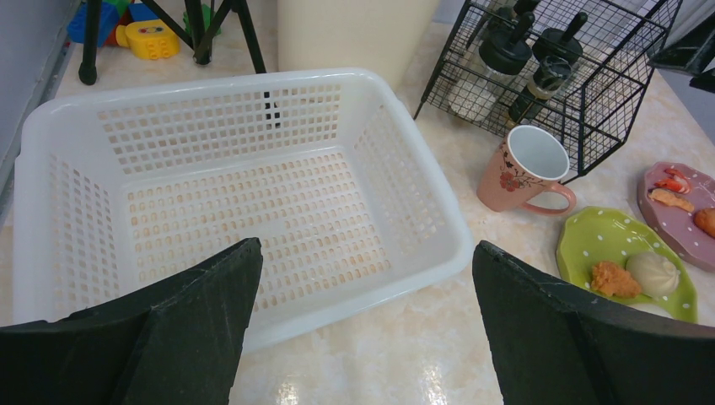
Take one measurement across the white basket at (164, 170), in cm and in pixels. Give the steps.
Actual size ~ 35.4 cm
Edges: (14, 237), (452, 192)
Size in the image = sqrt((452 - 14)**2 + (237 - 192)**2) = 440 px
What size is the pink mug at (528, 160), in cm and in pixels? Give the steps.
Actual size ~ 11.1 cm
Edges: (525, 209), (531, 125)
Size in the image = sqrt((531 - 525)**2 + (209 - 125)**2) = 84 px
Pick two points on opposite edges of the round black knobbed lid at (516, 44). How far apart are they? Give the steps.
Actual size ~ 5.3 cm
Edges: (497, 29), (530, 56)
Size in the image = sqrt((530 - 497)**2 + (56 - 29)**2) = 43 px
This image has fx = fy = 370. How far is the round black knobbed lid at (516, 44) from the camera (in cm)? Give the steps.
Distance = focal length * actual size / size in the image = 370 * 5.3 / 43 = 45.6 cm
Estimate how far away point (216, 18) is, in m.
0.452
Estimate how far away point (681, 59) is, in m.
0.398
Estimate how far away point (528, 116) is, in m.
0.521
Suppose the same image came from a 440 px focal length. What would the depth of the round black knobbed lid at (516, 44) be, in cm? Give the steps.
Distance = focal length * actual size / size in the image = 440 * 5.3 / 43 = 54.2 cm
